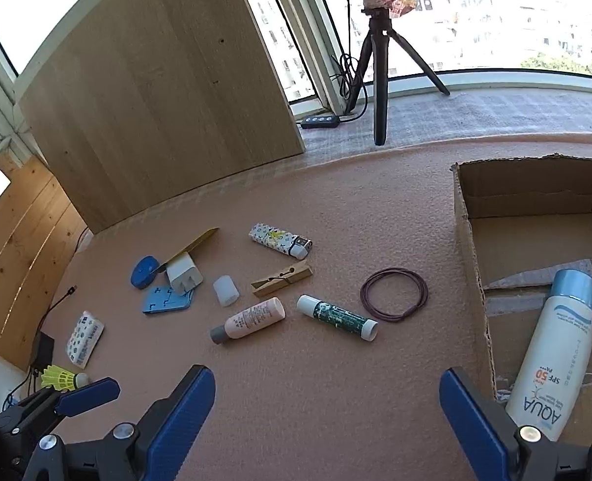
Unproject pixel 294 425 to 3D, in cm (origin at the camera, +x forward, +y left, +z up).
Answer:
(19.2, 0.4, -13.4)

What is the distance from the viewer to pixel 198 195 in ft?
1.58

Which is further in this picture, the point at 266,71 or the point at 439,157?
the point at 266,71

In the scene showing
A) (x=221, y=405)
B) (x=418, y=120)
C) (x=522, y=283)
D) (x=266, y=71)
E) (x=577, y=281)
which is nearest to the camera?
(x=577, y=281)

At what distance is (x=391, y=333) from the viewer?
211mm

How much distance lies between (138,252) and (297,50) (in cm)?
42.7

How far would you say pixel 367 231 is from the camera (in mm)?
287

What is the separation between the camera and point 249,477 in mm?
174

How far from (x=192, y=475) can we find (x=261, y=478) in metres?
0.07

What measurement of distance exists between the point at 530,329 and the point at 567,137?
303 millimetres

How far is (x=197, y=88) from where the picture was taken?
392 millimetres

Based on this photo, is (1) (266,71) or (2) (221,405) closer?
(2) (221,405)

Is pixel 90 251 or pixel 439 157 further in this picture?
pixel 90 251

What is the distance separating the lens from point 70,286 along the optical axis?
0.52m

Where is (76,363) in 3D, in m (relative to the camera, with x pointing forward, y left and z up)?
(0.318, 0.316, -0.154)

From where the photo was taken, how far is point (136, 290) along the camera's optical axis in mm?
385

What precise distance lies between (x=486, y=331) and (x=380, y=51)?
361mm

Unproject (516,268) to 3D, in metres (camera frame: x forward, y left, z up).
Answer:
(0.195, -0.174, -0.017)

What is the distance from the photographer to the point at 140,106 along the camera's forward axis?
0.42 m

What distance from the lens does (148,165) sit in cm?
48.6

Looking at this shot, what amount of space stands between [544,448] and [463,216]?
159 mm

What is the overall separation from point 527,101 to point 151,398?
0.67 meters

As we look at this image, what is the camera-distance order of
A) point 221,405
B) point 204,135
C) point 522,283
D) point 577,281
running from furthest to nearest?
point 204,135, point 221,405, point 522,283, point 577,281
